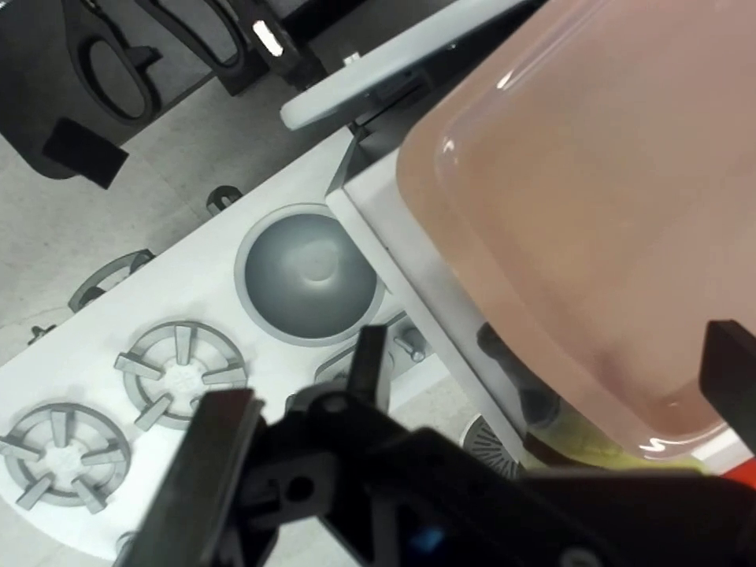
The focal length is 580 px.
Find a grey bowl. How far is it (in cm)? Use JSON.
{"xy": [309, 290], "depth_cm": 65.8}
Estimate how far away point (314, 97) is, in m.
0.20
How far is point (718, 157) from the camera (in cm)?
18.0
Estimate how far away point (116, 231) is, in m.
1.03
